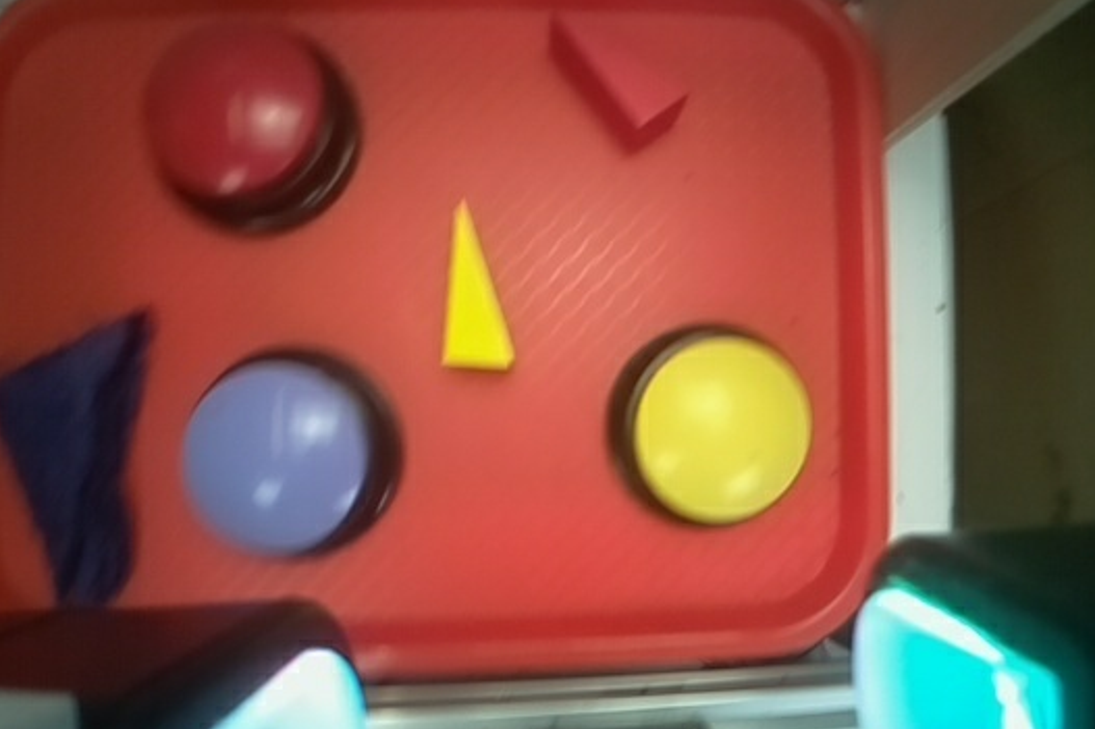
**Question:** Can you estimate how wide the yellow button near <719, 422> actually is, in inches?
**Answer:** ~2.8 in

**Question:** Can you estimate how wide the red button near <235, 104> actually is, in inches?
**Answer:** ~2.7 in

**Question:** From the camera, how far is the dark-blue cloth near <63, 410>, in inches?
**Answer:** ~10.5 in

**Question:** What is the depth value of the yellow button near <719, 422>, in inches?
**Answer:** ~10.7 in

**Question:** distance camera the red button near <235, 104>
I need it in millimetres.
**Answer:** ~251 mm

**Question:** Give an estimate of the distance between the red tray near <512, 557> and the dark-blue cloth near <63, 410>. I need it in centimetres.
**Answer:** ~19.6 cm

